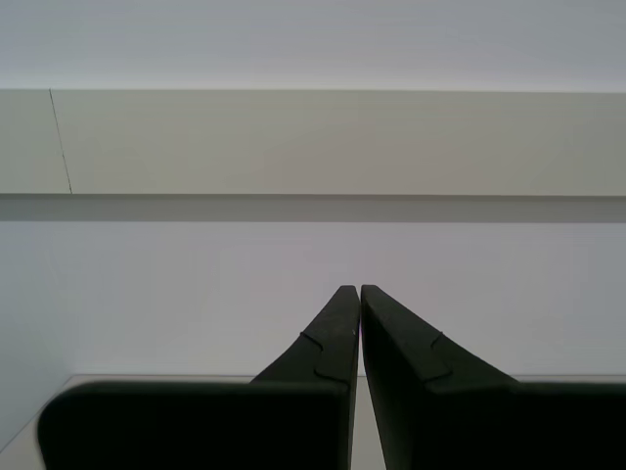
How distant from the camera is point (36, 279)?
1.603 ft

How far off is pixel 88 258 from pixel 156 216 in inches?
4.33

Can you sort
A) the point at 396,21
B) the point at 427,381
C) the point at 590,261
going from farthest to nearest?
the point at 590,261 > the point at 396,21 > the point at 427,381

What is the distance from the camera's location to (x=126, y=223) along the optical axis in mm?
464

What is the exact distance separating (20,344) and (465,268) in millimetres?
607

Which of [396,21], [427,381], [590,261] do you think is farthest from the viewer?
[590,261]

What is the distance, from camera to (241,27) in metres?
0.38

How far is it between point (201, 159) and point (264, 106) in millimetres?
85

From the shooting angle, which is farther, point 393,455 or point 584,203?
point 584,203

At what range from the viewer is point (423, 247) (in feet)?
1.57

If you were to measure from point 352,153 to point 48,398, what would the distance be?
537mm

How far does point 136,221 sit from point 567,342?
0.59m

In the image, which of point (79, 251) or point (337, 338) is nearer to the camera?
point (337, 338)

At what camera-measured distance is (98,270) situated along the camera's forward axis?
485mm

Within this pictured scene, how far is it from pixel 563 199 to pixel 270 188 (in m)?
0.35

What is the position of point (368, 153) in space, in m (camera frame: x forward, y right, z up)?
(0.393, 0.048, 0.087)

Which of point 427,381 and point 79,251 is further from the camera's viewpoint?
point 79,251

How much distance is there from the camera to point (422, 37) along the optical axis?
0.38m

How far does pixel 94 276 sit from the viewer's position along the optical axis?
48.8cm

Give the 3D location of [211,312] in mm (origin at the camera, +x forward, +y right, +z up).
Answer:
(508, -145, -99)

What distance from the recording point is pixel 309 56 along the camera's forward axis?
388 millimetres

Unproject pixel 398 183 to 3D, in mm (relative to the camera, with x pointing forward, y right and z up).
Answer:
(403, 82, 57)

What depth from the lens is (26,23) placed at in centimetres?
37.6
